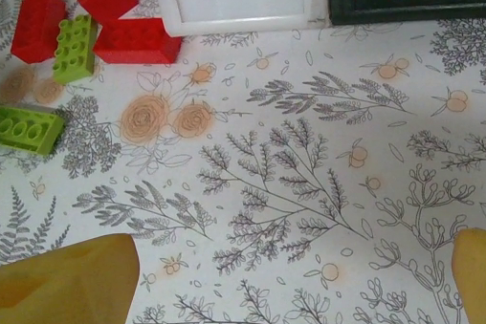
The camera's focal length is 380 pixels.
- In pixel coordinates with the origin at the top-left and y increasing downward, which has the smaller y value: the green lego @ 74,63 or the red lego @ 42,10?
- the red lego
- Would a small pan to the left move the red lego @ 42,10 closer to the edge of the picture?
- no
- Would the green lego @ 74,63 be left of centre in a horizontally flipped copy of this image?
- no
